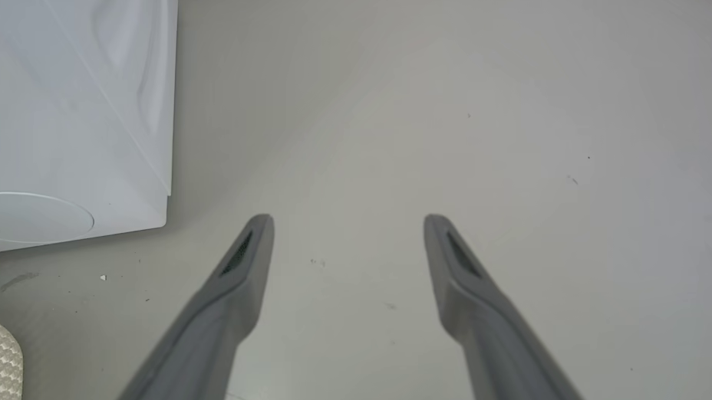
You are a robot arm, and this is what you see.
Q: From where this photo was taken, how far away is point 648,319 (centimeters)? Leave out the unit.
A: 43.9
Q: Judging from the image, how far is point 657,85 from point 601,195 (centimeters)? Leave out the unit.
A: 28.8
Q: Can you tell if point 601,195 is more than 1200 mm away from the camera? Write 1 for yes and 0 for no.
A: 0
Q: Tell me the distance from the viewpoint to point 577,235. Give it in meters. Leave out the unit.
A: 0.490
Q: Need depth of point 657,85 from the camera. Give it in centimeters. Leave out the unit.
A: 64.8
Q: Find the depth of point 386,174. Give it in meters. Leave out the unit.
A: 0.522
